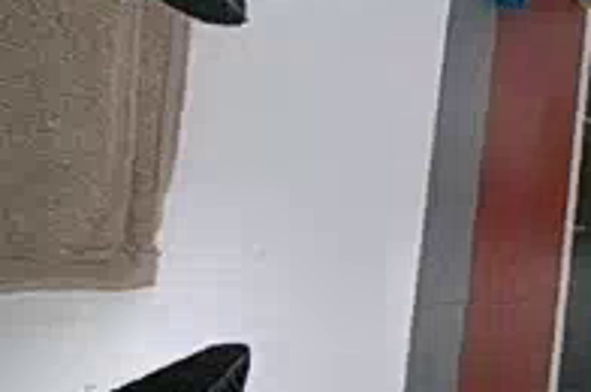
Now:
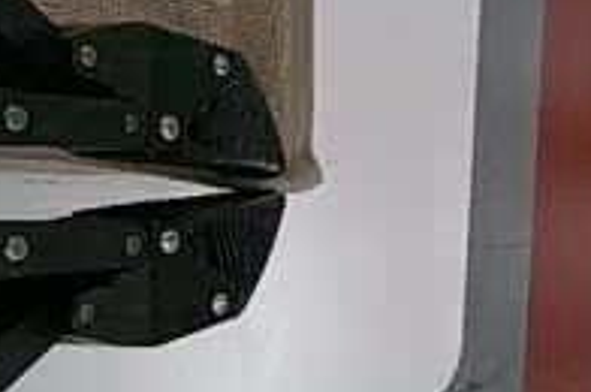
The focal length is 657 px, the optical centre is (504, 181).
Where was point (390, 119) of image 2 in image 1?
[341, 202]
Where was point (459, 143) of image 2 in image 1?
[409, 226]
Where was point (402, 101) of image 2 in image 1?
[354, 183]
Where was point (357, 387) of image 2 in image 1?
out of view
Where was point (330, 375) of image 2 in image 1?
out of view
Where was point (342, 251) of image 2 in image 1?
[280, 343]
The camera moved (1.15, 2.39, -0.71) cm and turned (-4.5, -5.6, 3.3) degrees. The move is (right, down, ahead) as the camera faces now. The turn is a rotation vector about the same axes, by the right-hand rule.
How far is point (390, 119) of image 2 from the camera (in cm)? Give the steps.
Match in image 1: (341, 202)
Lens distortion: small
Without the rotation = (341, 202) rotated by (4.5, 5.6, -3.3) degrees = (408, 158)
Shift in y = 158 - 119 = 39 px
Pixels from centre = 158 - 181 = -23 px
Depth = (focal length * move down - pixels from centre * move ahead) / shift = (657 * 2.39 - (-23) * (-0.71)) / 39 = (1570.23 - 16.33) / 39 = 1553.9 / 39 = 39.8 cm
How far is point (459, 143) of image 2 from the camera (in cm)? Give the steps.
Match in image 1: (409, 226)
Lens distortion: small
Without the rotation = (409, 226) rotated by (4.5, 5.6, -3.3) degrees = (475, 178)
Shift in y = 178 - 143 = 35 px
Pixels from centre = 178 - 181 = -3 px
Depth = (focal length * move down - pixels from centre * move ahead) / shift = (657 * 2.39 - (-3) * (-0.71)) / 35 = (1570.23 - 2.13) / 35 = 1568.1 / 35 = 44.8 cm
